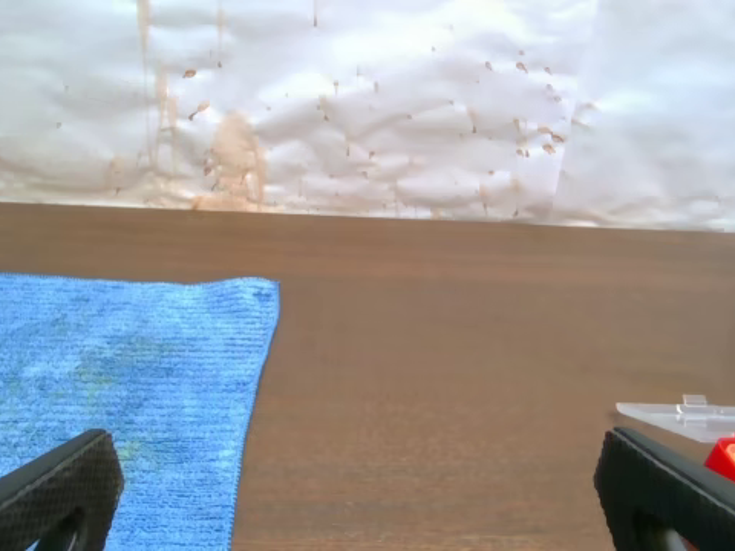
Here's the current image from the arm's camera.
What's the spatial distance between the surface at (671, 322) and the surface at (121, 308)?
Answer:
48.4 cm
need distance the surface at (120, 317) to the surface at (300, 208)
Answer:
27.3 cm
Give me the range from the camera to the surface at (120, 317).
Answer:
39.8 cm
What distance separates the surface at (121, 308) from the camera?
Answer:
40.8 cm
